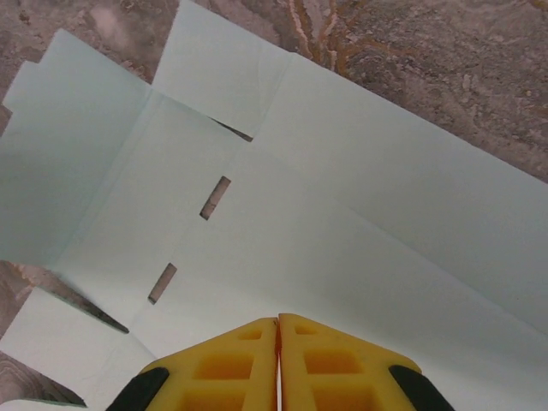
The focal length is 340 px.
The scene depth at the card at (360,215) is 13 cm.
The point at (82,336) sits 15 cm from the camera.
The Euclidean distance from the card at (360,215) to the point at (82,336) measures 14 cm.
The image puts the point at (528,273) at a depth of 11 cm.
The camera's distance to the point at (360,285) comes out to 12 cm.
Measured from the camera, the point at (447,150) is 12 cm away.
